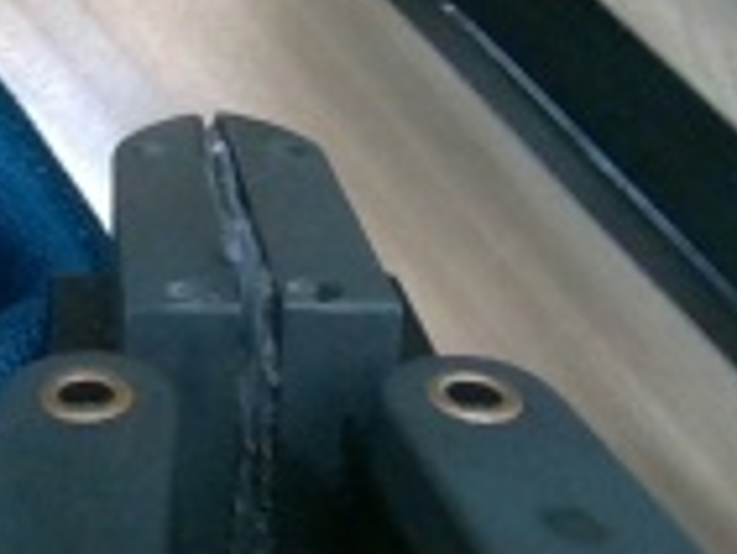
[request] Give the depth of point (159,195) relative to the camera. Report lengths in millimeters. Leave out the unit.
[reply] 92
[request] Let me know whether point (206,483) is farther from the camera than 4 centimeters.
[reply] yes
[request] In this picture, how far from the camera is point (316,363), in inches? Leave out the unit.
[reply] 3.1
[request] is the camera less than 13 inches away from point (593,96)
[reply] yes
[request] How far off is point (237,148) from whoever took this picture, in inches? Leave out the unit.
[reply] 4.0
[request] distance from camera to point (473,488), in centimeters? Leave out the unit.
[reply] 6.6
